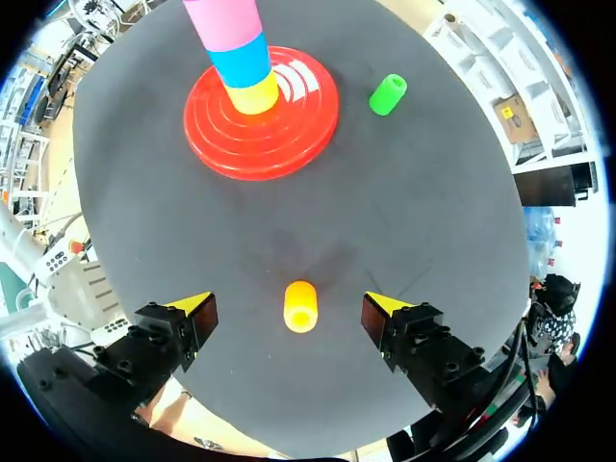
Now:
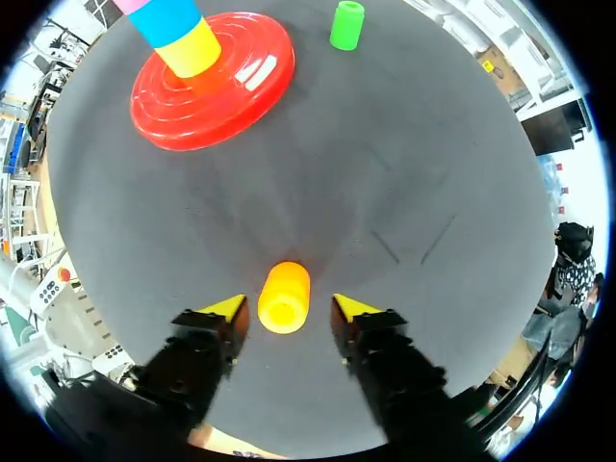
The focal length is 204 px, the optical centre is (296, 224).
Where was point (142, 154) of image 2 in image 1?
[187, 167]
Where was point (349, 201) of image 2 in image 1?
[354, 246]
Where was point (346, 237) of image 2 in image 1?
[346, 271]
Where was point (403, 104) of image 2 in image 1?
[414, 172]
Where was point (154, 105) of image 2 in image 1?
[208, 126]
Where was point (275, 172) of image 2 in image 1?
[304, 214]
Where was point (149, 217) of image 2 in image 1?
[188, 225]
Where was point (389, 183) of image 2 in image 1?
[386, 236]
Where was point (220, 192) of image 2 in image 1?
[258, 220]
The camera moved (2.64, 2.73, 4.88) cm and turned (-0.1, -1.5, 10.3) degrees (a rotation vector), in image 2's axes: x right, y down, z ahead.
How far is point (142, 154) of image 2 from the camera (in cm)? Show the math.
Match in image 1: (187, 167)
Lens distortion: too large to triangulate
Depth by eye ≈ 14.9 cm
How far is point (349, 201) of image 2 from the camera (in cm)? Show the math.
Match in image 1: (354, 246)
Lens distortion: small
Without the rotation = (354, 246) rotated by (0.1, 1.5, -10.3) degrees = (363, 235)
Parallax in y = 235 − 201 = 34 px
Pixels from centre = 235 − 224 = 11 px
Depth = (focal length × move down − pixels from centre × move ahead) ÷ parallax = (204 × 2.73 − 11 × 4.88) ÷ 34 = (556.92 − 53.68) ÷ 34 = 503.24 ÷ 34 = 14.8 cm
